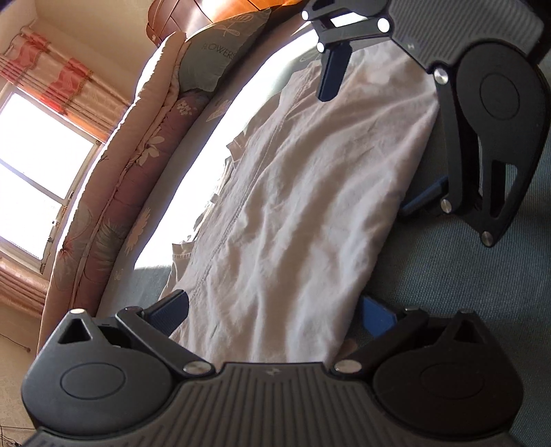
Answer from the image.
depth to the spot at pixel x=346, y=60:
144mm.
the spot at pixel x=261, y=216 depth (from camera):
250mm.
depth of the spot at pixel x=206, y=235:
313mm.
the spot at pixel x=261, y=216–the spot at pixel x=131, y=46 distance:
2280mm.
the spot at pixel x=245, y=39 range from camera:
699mm.
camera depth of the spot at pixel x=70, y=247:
657mm.
